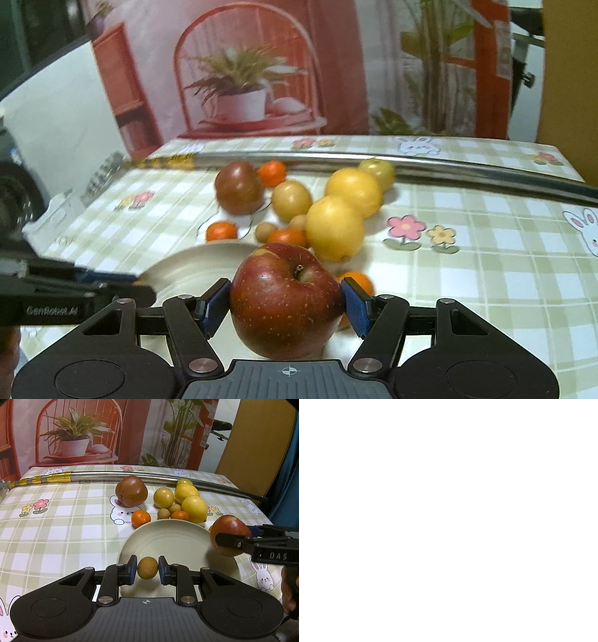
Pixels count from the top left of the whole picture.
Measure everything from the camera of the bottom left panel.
Of the brown round fruit seen at <131, 491> and the small brown longan seen at <147, 570>, which has the smaller depth?
the small brown longan
Set the gripper width for the brown round fruit seen at <131, 491>: how wide is it? A rough figure will do.
~0.06 m
